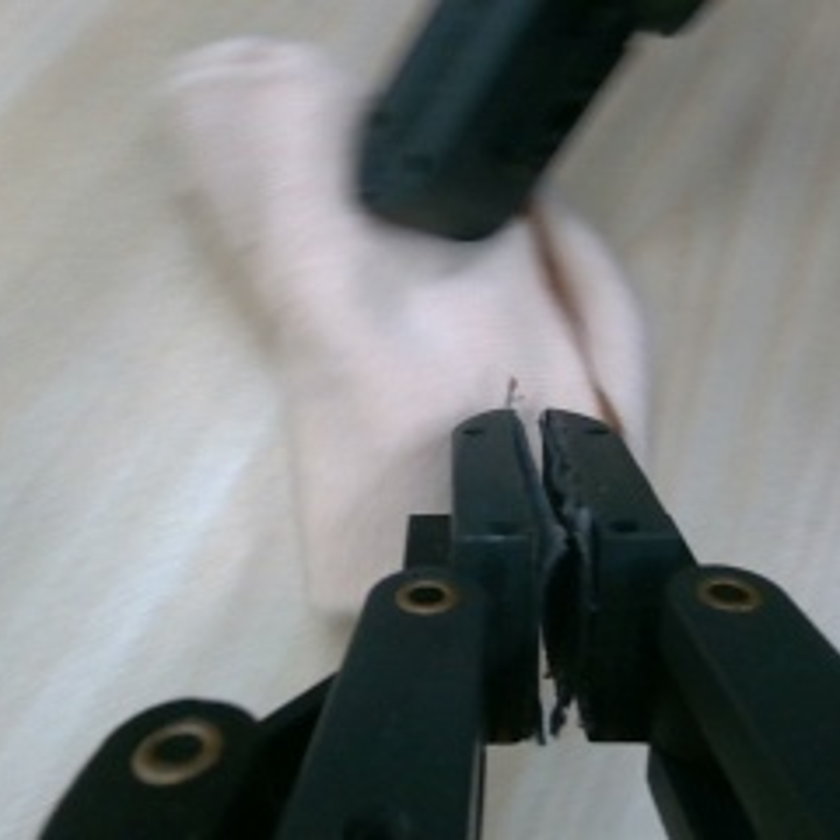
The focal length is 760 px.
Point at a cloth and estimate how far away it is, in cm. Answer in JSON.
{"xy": [421, 323], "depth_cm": 12.0}
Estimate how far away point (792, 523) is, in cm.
13.5
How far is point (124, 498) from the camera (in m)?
0.12
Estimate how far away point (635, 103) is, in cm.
16.8
